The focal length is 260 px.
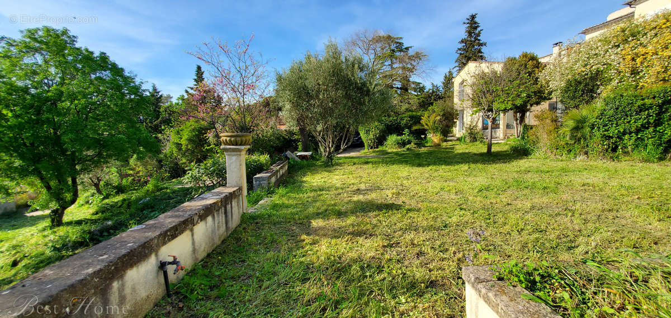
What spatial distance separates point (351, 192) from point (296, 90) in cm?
508

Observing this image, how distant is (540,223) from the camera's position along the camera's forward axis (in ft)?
10.9

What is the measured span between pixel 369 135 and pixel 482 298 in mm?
14263

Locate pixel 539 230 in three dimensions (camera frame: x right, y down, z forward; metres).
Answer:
(2.45, 0.86, 3.10)

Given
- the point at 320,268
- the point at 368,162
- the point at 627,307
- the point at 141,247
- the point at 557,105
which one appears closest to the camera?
the point at 627,307

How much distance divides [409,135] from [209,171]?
38.0ft

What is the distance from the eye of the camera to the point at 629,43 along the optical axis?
363 inches

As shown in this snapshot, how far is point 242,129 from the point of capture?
10.8 meters

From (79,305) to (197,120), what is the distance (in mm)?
11843

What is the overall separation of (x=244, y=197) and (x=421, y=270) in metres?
2.73

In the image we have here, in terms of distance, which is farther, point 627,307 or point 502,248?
point 502,248

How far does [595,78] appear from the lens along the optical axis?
1036cm

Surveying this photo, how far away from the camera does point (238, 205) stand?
12.1 ft

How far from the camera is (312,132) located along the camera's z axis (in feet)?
34.1

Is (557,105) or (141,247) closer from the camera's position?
(141,247)

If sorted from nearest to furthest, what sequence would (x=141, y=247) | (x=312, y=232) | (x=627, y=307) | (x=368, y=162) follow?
(x=627, y=307) → (x=141, y=247) → (x=312, y=232) → (x=368, y=162)

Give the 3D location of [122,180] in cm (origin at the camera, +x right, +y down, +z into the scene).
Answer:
(-864, 87, 1046)

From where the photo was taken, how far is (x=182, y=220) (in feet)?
7.43

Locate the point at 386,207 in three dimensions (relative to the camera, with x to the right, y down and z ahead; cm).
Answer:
(82, 80, 419)

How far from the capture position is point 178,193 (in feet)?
21.7

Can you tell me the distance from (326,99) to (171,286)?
25.6ft

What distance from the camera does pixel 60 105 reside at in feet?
19.9

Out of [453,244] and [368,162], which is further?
[368,162]
